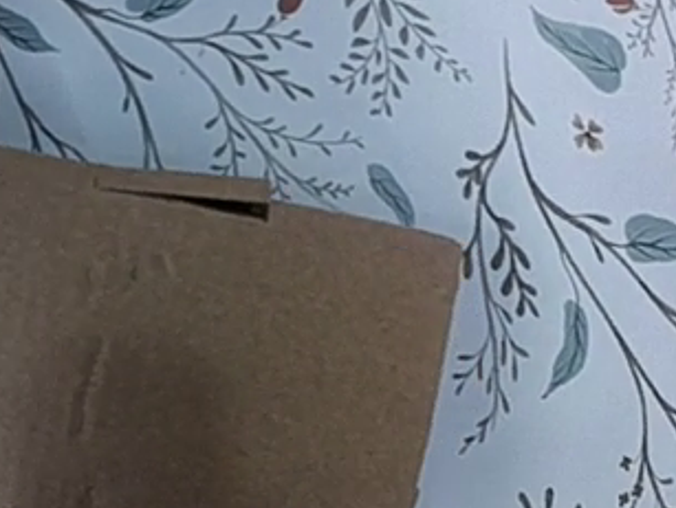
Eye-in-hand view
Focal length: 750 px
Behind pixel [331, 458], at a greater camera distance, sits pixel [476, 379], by 3 in.
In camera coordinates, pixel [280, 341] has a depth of 5 in.
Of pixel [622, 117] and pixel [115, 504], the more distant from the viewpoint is pixel [622, 117].
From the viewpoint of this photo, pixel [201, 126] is 8 in away.
